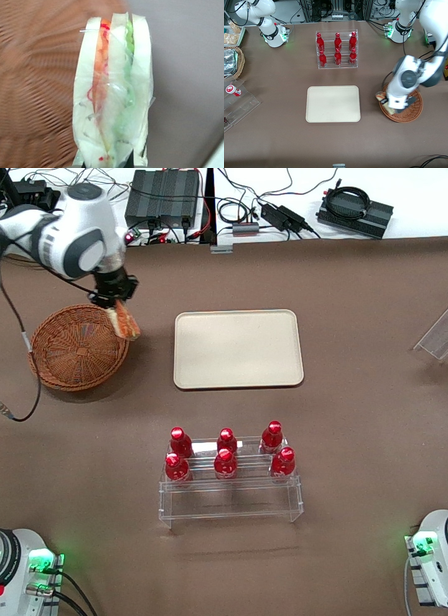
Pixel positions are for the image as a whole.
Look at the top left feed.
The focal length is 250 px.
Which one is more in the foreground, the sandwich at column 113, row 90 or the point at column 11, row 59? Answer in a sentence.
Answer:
Between the sandwich at column 113, row 90 and the point at column 11, row 59, the one more in the foreground is the sandwich at column 113, row 90.
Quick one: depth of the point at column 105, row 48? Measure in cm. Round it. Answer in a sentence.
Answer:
The point at column 105, row 48 sits 14 cm from the camera.
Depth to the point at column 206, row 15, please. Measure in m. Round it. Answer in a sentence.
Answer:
The point at column 206, row 15 lies at roughly 0.29 m from the camera.
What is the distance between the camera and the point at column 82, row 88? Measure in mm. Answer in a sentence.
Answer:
Looking through the camera, the point at column 82, row 88 is about 133 mm away.
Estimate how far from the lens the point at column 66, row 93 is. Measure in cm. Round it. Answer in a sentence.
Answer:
The point at column 66, row 93 sits 32 cm from the camera.
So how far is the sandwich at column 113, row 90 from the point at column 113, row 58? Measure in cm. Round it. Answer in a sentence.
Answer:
Going straight from the sandwich at column 113, row 90 to the point at column 113, row 58 covers 2 cm.
